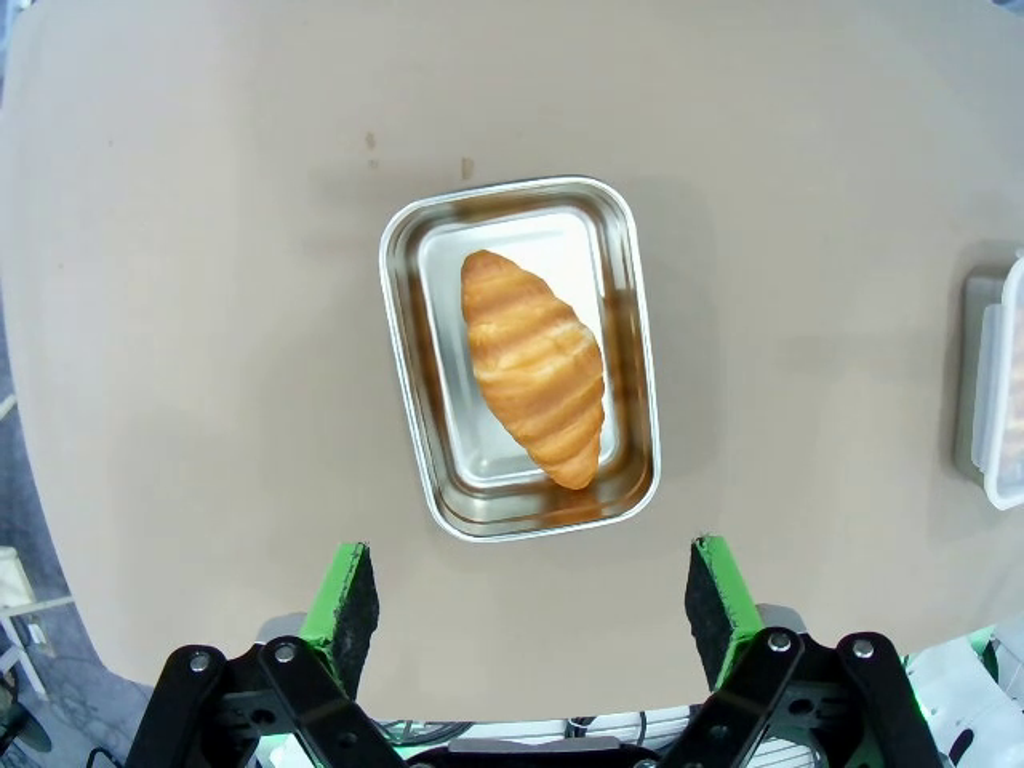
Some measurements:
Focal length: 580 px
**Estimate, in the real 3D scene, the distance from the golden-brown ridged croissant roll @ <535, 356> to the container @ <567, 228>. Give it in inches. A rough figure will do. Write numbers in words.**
three inches

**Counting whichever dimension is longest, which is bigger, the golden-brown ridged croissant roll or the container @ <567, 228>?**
the container

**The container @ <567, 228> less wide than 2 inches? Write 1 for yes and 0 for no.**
0

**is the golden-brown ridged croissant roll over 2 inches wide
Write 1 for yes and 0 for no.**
1

